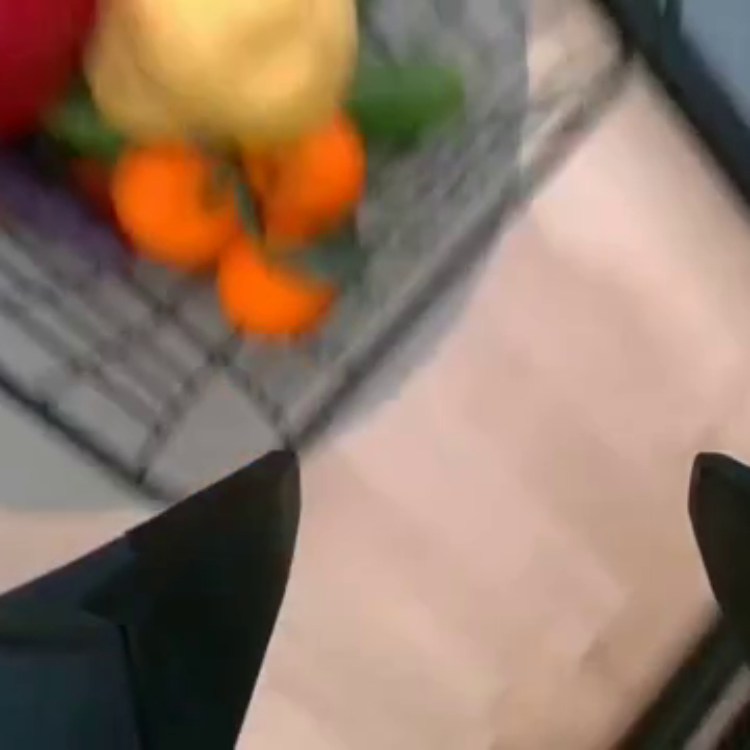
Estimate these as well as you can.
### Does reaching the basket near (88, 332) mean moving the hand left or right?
left

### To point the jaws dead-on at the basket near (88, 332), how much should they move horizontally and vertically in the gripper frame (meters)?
0.152 m to the left and 0.024 m down

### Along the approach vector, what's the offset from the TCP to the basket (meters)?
0.167 m

